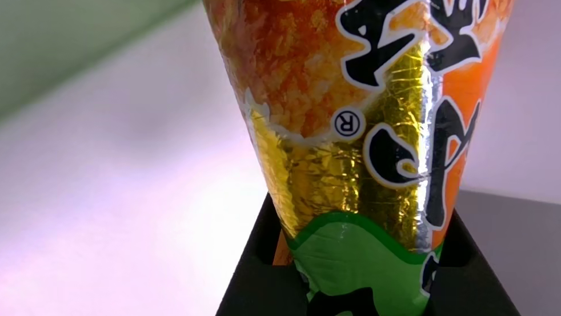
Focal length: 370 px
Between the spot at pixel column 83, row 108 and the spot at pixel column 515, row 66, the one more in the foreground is the spot at pixel column 83, row 108.
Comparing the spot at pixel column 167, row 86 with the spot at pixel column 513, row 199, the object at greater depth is the spot at pixel column 513, row 199.
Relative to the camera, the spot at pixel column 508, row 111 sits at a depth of 437 mm.
